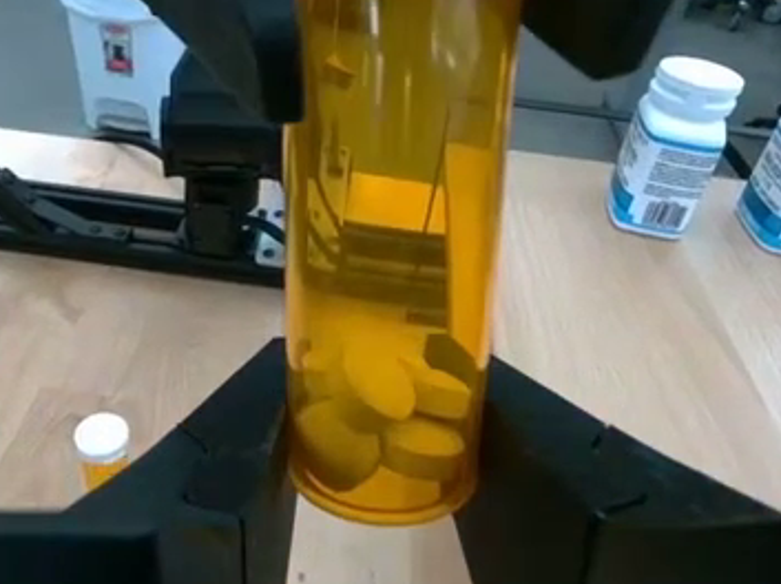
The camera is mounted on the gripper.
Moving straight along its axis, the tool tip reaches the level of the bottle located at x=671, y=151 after 242 mm.
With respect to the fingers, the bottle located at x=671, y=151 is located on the right.
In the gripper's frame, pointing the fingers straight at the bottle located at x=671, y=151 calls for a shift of 172 mm right and 25 mm down.
